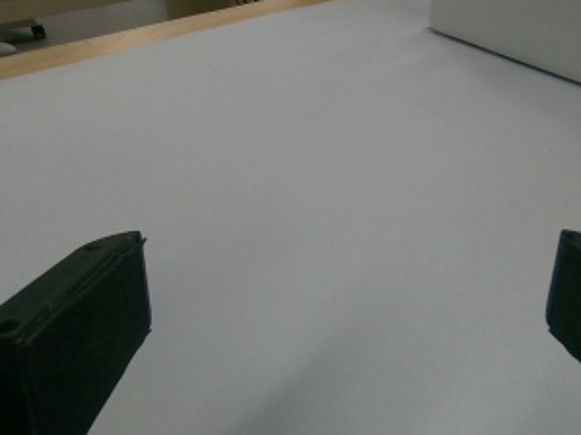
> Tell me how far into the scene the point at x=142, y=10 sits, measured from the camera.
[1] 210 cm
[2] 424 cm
1
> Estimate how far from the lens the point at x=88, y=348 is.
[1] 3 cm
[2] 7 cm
2
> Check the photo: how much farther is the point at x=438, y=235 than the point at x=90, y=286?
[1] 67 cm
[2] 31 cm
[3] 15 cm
3
